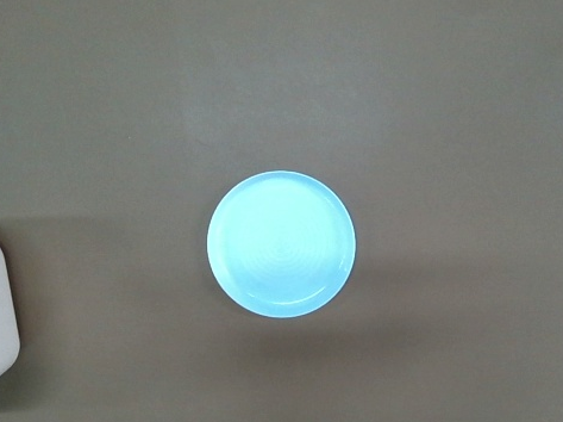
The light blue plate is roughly 0.184 m across.
